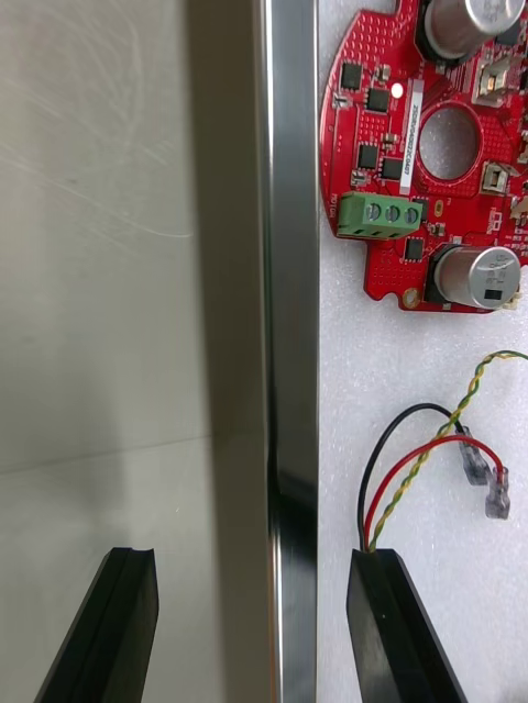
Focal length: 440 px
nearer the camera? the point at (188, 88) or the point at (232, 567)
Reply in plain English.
Going with the point at (188, 88).

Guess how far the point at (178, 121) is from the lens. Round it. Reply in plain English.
Approximately 4 inches.

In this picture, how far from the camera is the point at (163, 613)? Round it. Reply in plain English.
The point at (163, 613) sits about 5 inches away.

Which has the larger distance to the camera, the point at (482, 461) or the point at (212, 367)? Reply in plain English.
It's the point at (482, 461).

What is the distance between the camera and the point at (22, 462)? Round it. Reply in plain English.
Estimated at 4 inches.

